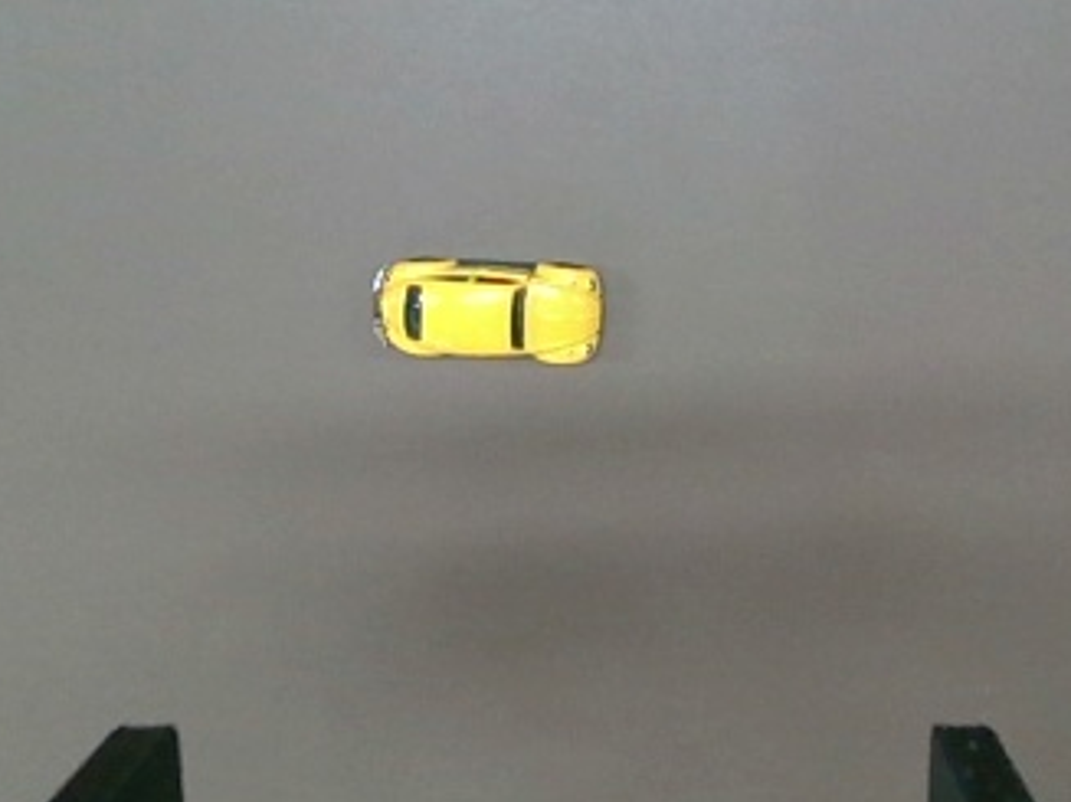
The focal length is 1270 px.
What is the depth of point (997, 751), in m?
0.148
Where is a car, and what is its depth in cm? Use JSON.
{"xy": [437, 306], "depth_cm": 59.3}
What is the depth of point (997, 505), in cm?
63.6
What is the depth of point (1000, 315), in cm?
62.3
